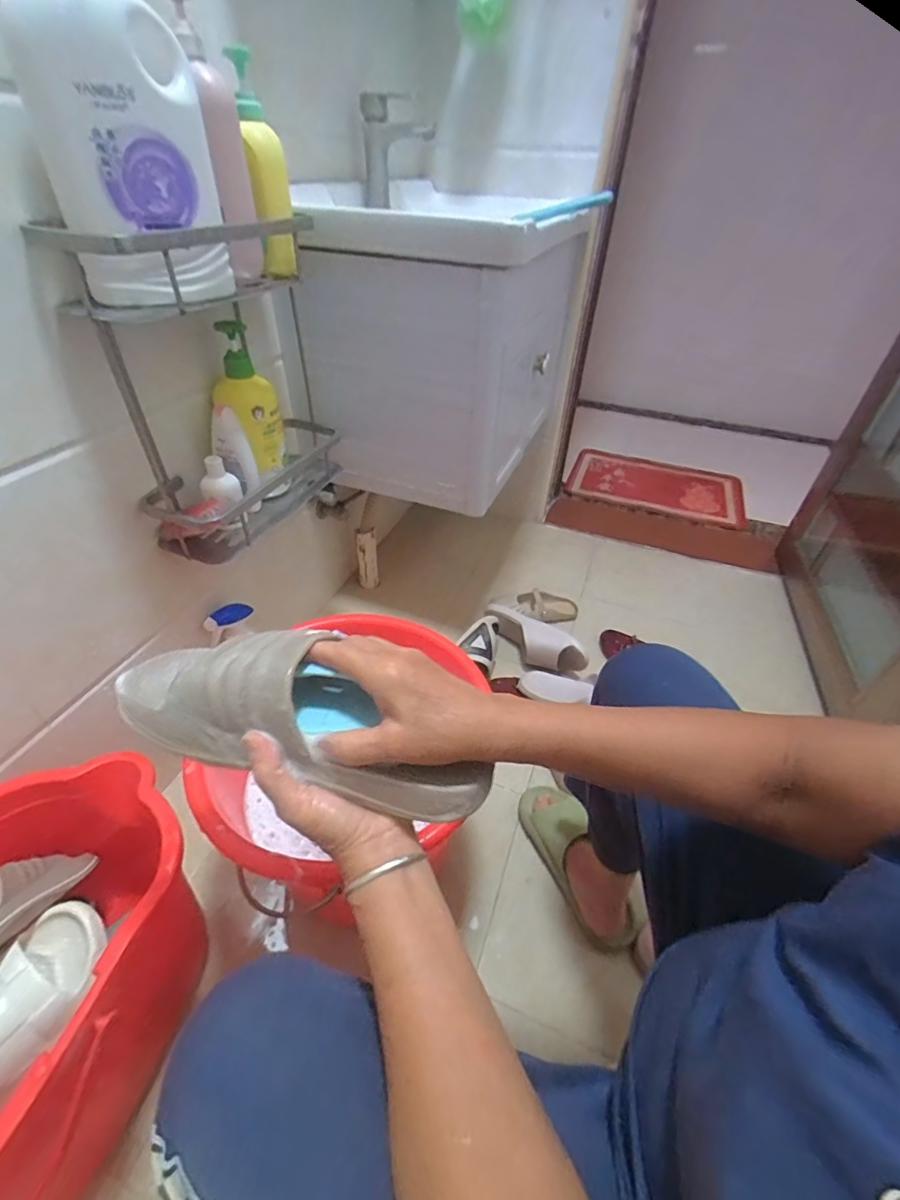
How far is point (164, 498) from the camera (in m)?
0.639
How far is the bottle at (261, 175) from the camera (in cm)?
62.2
